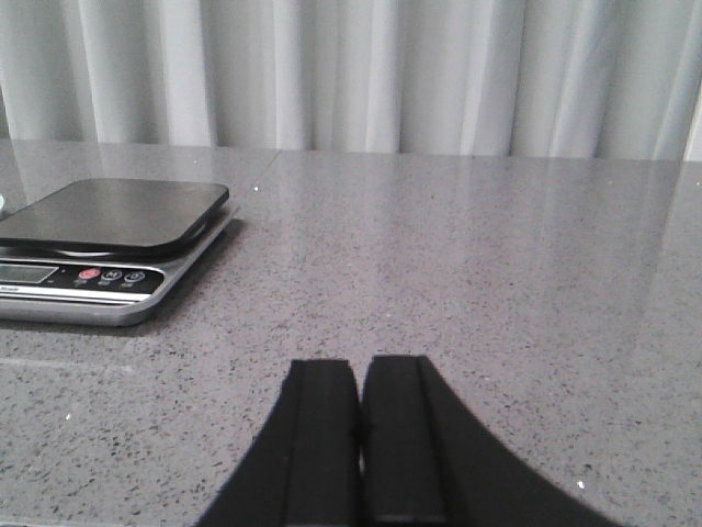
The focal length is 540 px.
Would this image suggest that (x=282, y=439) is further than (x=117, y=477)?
No

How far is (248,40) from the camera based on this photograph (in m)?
0.746

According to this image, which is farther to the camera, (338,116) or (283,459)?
(338,116)

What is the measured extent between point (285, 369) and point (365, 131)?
1.793ft

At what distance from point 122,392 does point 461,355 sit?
0.179m

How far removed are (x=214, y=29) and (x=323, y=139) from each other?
8.13 inches

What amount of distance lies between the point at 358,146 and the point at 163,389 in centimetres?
57.1

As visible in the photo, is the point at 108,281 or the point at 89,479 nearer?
the point at 89,479

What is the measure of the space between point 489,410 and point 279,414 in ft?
0.651

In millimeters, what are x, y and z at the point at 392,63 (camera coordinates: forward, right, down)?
(728, 60, -252)

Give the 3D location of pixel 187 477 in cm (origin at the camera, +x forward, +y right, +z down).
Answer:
(22.1, -6.5, 9.2)

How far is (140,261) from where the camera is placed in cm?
35.4

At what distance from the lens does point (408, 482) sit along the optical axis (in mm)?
74

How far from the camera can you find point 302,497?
2.69 inches

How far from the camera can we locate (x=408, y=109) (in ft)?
2.509

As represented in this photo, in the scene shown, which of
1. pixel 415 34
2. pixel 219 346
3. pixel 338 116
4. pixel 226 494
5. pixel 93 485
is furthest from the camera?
pixel 338 116

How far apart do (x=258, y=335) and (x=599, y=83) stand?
2.074 feet

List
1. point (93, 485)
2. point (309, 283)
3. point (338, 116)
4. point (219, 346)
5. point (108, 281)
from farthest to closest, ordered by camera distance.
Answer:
1. point (338, 116)
2. point (309, 283)
3. point (108, 281)
4. point (219, 346)
5. point (93, 485)

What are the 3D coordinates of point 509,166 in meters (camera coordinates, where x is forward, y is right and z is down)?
(0.717, 0.214, -0.112)

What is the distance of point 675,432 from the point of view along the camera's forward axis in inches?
9.86

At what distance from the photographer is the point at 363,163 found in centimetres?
71.9

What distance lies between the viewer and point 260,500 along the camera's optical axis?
0.067 m

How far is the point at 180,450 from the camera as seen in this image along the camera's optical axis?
0.766 ft
